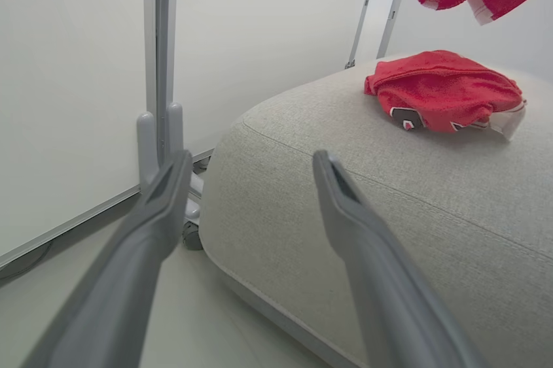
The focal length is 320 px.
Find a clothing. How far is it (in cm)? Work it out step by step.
Pixel: (440, 93)
Edge pixels: (441, 131), (448, 51)
Size in pixels = √((448 − 441)² + (131 − 51)²) = 80 px
Actual size ≈ 9.3 cm
Distance = focal length × actual size / size in pixels = 320 × 9.3 / 80 = 37.2 cm
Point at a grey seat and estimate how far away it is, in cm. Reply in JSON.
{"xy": [533, 220], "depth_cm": 28.1}
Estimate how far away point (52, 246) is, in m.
0.615
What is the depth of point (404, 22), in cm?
132.8
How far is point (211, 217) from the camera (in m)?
0.474
